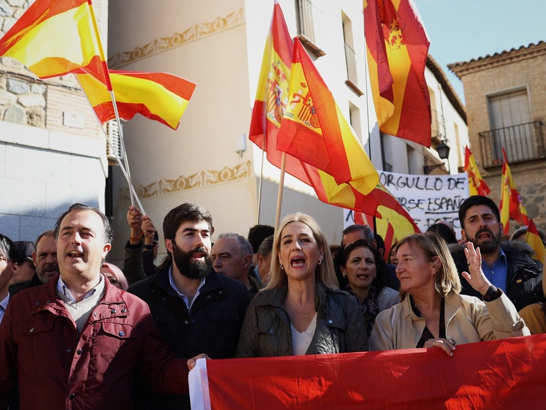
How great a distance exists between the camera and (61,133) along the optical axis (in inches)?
318

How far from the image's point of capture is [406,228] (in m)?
7.21

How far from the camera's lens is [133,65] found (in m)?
12.1

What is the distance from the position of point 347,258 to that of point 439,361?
1.46 metres

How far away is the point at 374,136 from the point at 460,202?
6.65 meters

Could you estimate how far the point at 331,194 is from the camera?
6078 mm

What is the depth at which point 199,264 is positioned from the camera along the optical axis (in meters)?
3.58

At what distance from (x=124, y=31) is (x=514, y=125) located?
11.4m

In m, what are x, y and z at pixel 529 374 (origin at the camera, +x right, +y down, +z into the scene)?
(1.30, 0.86, 3.18)

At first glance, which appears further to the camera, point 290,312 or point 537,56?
point 537,56

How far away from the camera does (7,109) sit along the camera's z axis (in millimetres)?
7706

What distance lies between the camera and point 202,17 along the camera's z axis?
37.0 ft

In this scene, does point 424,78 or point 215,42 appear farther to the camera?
point 215,42

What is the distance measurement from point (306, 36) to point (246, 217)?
13.7 ft

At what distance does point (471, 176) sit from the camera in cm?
1239

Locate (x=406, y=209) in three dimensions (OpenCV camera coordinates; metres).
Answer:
(2.05, 0.07, 9.65)

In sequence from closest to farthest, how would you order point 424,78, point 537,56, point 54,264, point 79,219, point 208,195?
point 79,219
point 54,264
point 424,78
point 208,195
point 537,56

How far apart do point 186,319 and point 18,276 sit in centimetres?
211

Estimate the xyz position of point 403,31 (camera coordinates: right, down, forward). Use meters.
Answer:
(1.22, -1.63, 5.88)

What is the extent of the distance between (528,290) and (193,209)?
221 centimetres

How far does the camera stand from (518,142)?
59.0ft

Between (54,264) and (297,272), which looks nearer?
(297,272)

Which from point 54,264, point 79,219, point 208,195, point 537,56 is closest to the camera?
point 79,219
